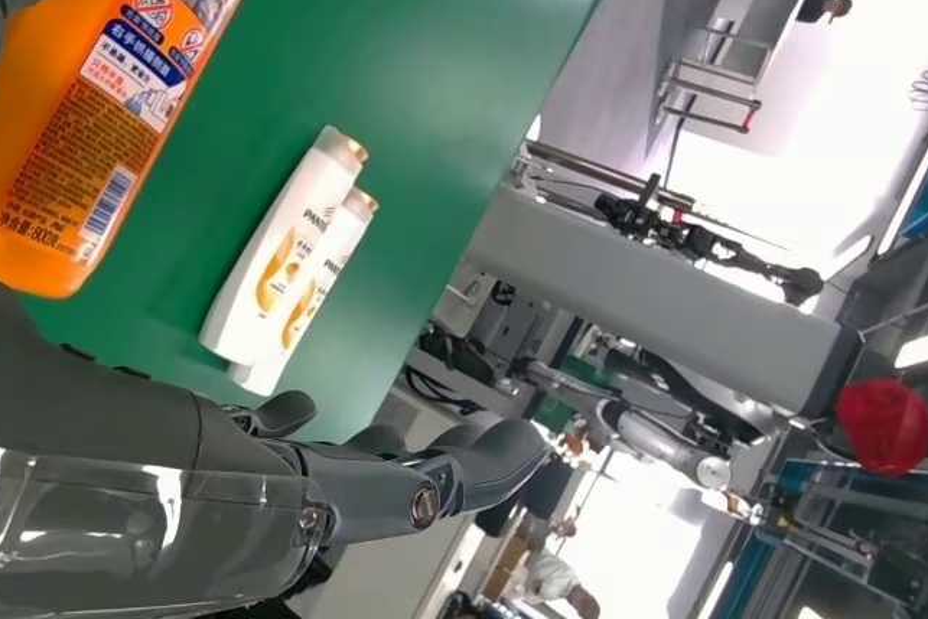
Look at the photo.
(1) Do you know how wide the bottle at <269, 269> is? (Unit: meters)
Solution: Around 0.045 m
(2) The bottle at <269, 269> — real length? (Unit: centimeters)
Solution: Around 19.1 cm
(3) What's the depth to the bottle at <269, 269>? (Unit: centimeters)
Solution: Around 46.6 cm
